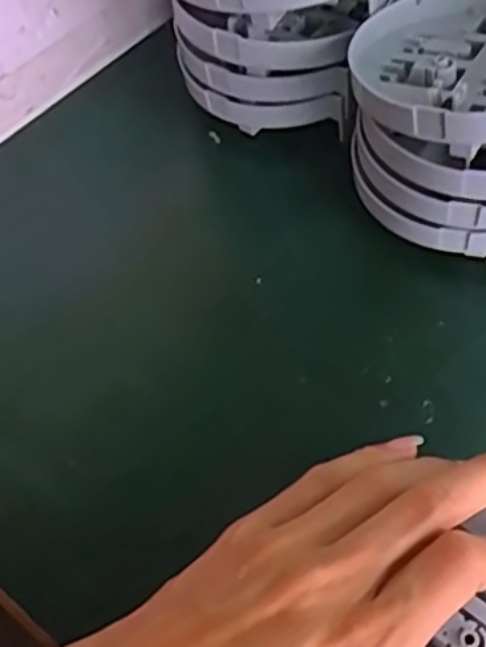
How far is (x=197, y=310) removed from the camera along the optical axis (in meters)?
0.494

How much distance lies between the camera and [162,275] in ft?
1.561

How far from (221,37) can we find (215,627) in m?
0.245

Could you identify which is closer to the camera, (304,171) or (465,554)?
(465,554)

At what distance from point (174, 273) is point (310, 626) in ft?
0.983

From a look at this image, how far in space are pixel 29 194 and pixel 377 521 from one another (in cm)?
27.3

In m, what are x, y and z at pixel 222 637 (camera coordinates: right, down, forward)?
(-0.006, 0.091, 0.214)

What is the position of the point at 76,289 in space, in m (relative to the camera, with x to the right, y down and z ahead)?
(-0.099, -0.020, 0.458)

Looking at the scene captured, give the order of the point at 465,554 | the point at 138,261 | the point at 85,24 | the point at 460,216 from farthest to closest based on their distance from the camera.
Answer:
the point at 138,261 > the point at 85,24 > the point at 460,216 > the point at 465,554

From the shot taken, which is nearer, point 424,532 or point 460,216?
point 424,532

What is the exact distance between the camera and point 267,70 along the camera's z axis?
34.3cm

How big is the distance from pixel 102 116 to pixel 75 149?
0.024m

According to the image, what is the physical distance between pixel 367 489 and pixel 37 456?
11.94 inches

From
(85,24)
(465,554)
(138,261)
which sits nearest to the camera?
(465,554)

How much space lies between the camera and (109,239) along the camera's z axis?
1.465 feet

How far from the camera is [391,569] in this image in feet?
0.716

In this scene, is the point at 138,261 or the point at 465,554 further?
the point at 138,261

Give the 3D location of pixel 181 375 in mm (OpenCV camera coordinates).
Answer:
(-41, 36, 517)

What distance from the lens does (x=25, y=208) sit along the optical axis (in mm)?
411

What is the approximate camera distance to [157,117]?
42.3 centimetres

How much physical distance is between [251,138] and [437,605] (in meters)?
0.255

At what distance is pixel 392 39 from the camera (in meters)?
0.329

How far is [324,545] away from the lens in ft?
0.746
